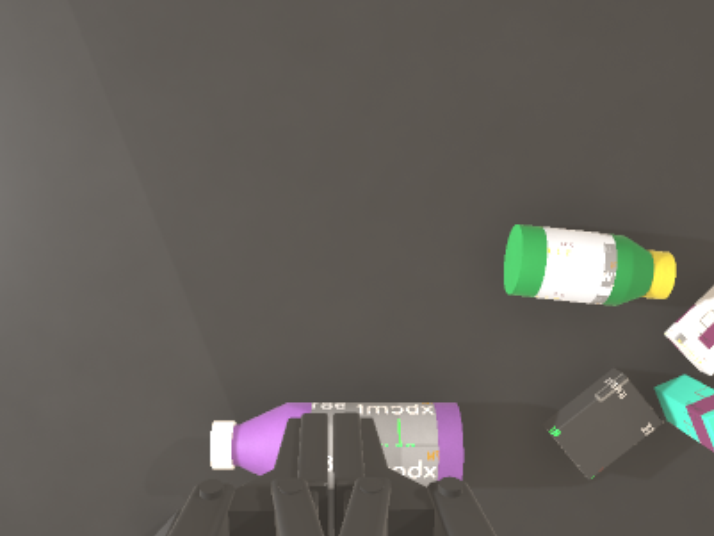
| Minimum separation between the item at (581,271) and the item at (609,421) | 4.6 cm |
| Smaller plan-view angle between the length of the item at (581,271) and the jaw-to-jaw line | 7° |
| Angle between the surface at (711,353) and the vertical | 90° |
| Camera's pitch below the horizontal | 84° |
